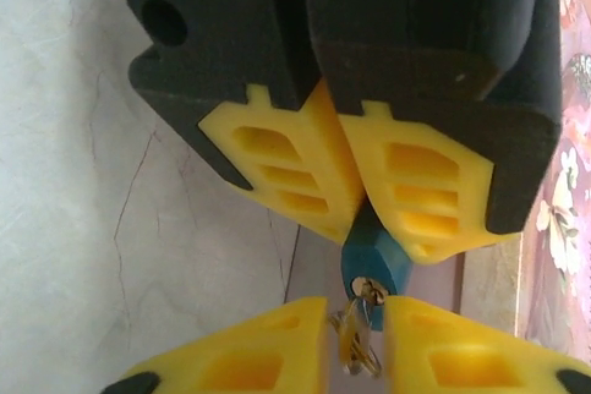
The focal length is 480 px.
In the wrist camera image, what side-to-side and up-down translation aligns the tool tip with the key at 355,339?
0.0 cm to the left, 0.8 cm down
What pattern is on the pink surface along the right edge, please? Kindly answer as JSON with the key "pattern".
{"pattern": "floral"}
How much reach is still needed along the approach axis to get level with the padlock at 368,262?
~0.8 cm
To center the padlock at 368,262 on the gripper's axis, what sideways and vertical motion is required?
0.2 cm to the right, 0.8 cm up
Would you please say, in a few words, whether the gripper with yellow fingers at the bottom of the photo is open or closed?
Nearly closed, with a small gap
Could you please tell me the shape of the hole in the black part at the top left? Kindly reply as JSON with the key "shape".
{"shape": "round"}
